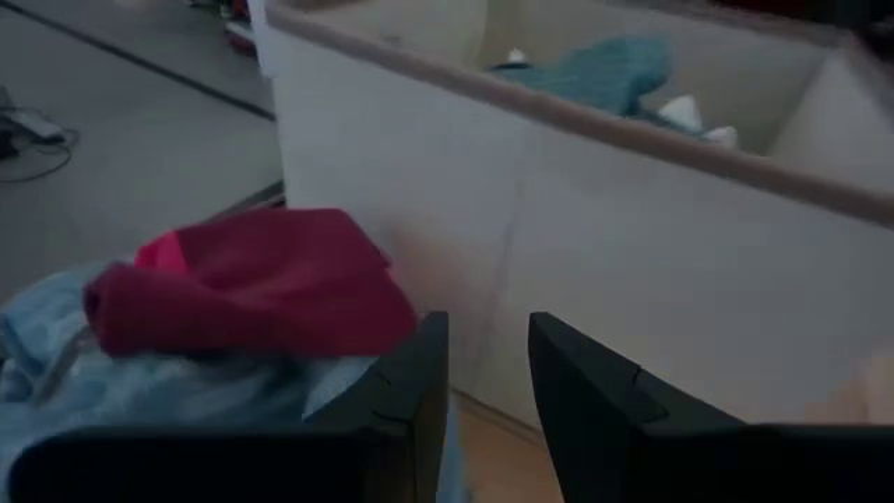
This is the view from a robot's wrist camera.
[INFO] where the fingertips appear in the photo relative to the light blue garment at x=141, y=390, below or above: above
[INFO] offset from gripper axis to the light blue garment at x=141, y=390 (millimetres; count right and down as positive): [-121, 45]
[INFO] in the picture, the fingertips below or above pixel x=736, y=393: above
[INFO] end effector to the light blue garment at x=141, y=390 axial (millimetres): 38
